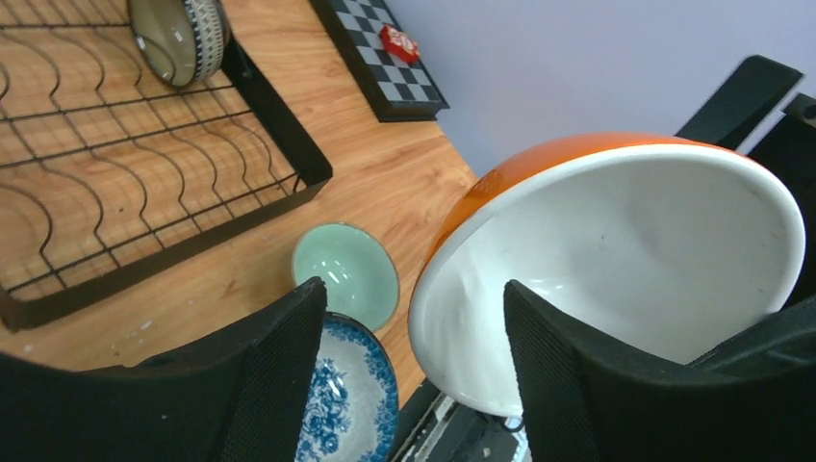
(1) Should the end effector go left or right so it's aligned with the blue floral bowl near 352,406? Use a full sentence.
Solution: Measured against the claw, the blue floral bowl near 352,406 lies left.
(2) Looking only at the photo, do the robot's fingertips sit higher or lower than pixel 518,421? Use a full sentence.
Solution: The robot's fingertips are higher in the photo.
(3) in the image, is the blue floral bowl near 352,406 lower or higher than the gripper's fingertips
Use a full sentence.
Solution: In the image, the blue floral bowl near 352,406 appears lower than the gripper's fingertips.
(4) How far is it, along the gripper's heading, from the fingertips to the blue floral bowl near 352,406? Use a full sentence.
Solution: The blue floral bowl near 352,406 lies ahead of the gripper tips, along the gripper axis, by 0.029 m.
